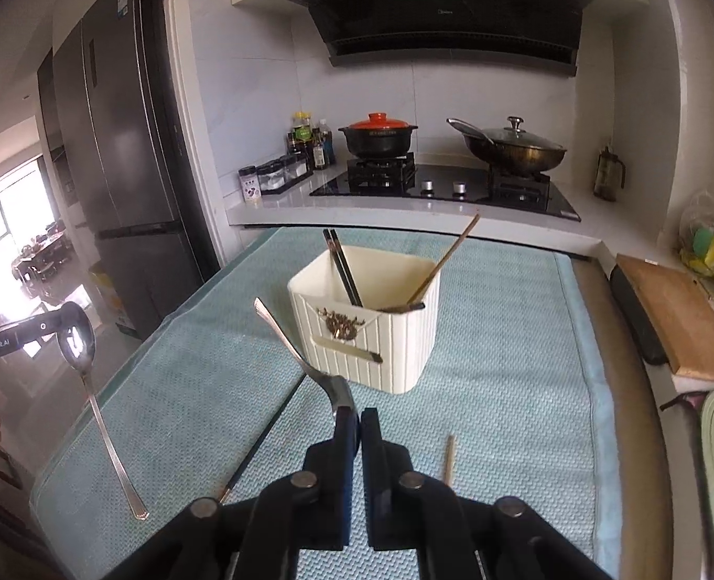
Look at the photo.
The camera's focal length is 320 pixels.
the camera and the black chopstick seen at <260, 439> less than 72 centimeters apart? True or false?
true

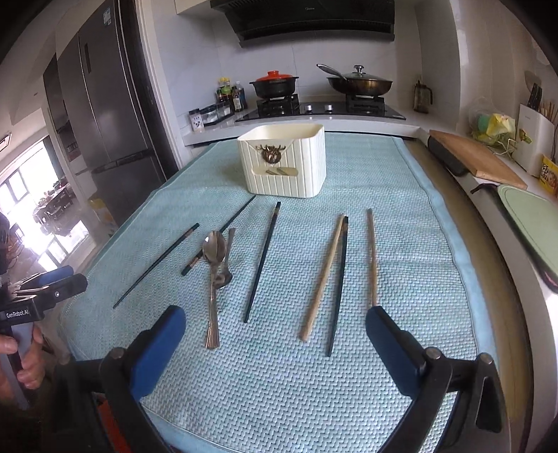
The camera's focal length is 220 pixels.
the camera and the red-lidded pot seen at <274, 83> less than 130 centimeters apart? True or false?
true

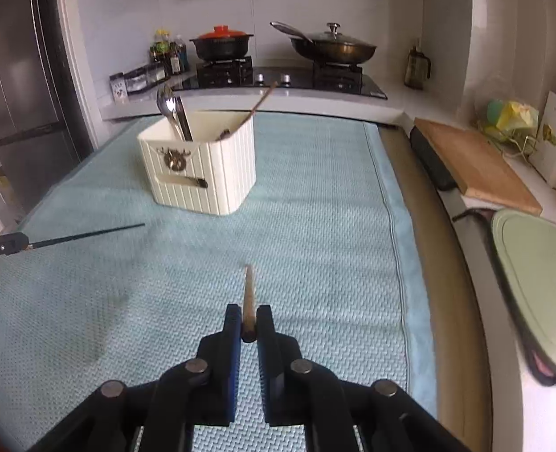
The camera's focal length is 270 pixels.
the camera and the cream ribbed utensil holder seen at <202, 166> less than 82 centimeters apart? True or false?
true

